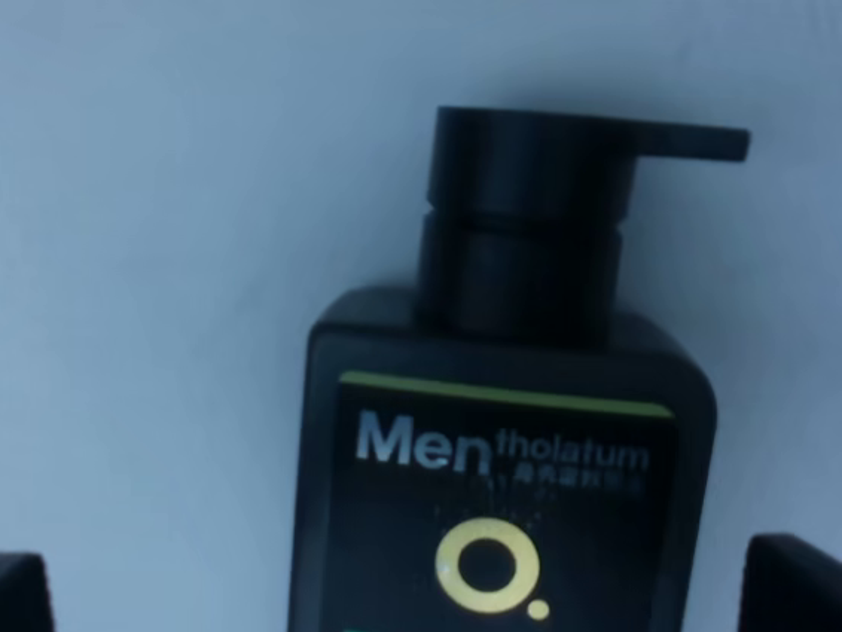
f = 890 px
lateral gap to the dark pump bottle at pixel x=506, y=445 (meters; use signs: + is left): -0.02
